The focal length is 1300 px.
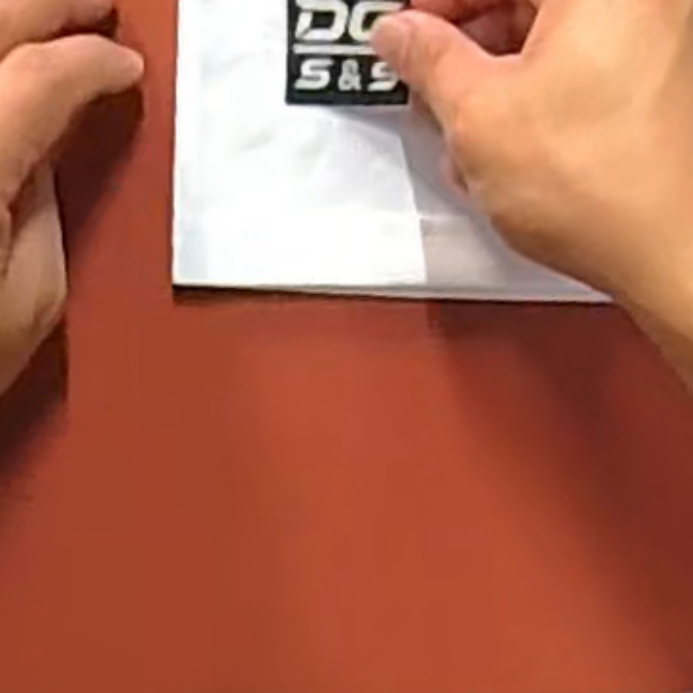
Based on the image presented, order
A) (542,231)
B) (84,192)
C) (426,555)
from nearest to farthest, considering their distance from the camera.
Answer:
(542,231)
(84,192)
(426,555)

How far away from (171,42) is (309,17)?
0.042 metres

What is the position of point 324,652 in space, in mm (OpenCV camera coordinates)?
(-7, 97, 423)

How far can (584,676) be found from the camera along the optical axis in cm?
42.3

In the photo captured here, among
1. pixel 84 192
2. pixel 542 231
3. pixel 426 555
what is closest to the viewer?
pixel 542 231

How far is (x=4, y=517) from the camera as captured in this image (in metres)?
0.389

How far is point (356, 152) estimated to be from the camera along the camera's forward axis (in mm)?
394

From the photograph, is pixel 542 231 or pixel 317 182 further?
pixel 317 182

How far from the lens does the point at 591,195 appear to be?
0.314m

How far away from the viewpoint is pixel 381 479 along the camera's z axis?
0.413 metres

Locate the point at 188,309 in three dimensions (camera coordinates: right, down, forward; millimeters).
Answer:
(-48, -11, 392)

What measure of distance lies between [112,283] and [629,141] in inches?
6.30

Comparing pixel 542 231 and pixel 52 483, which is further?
pixel 52 483

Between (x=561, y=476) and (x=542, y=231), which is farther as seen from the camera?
(x=561, y=476)

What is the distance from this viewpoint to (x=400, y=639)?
1.394 feet

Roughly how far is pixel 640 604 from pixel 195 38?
0.223 meters

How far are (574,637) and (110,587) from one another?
147mm

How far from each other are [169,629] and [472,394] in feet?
0.388

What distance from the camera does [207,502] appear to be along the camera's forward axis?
1.328 feet

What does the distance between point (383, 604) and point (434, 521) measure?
32 millimetres

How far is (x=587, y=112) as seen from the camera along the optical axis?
1.032ft

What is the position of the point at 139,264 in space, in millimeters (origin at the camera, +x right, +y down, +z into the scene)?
(-62, -25, 387)

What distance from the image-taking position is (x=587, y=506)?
1.353 ft
